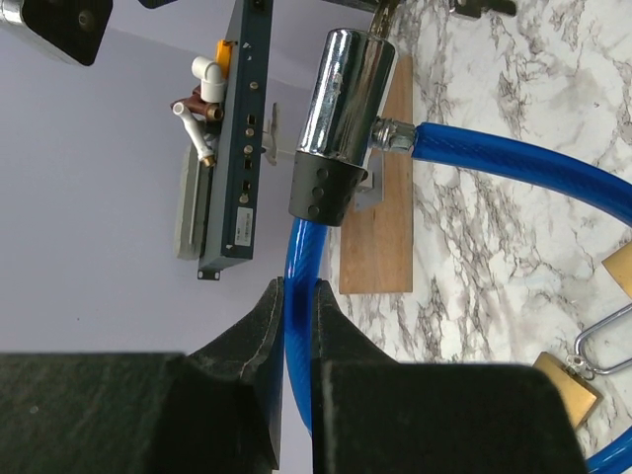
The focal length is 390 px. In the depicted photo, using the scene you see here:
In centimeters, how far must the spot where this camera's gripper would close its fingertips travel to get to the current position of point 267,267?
71.1

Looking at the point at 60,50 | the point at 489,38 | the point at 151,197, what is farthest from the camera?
the point at 151,197

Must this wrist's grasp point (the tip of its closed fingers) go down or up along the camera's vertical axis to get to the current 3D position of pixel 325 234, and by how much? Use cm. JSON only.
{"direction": "up", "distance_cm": 2.1}

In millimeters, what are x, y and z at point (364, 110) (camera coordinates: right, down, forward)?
(14, -40, 118)

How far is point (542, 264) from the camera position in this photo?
17.94 inches

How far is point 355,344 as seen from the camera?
0.279ft

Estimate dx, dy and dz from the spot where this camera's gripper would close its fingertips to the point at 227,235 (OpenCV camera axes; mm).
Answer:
(-110, -27, 347)

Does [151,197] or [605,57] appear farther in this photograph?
[151,197]

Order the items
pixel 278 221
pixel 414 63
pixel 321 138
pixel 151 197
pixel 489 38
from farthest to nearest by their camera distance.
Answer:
pixel 278 221, pixel 151 197, pixel 414 63, pixel 489 38, pixel 321 138

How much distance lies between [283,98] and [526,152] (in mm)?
969

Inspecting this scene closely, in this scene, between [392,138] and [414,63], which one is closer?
[392,138]

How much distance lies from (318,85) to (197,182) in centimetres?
58.2

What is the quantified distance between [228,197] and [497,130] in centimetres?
37.9

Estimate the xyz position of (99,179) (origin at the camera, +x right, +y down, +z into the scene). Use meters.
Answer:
(-0.420, -0.120, 0.734)

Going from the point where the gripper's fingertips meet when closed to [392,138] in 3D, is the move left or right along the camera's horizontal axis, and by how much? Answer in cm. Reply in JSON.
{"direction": "right", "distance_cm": 3.0}

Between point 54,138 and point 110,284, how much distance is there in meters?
0.295

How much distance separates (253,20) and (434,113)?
32.4 centimetres

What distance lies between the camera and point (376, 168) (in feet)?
2.486

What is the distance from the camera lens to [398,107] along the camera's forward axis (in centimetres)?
73.2

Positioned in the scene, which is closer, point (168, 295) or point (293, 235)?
point (293, 235)

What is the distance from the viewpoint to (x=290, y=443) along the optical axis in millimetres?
779

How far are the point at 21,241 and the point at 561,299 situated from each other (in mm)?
818

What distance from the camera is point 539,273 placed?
458 mm

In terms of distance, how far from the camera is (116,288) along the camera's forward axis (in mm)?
703

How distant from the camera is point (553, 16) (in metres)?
0.480

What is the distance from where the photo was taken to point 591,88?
0.429 m

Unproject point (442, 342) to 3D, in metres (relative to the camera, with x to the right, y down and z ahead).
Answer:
(0.186, 0.150, 0.578)
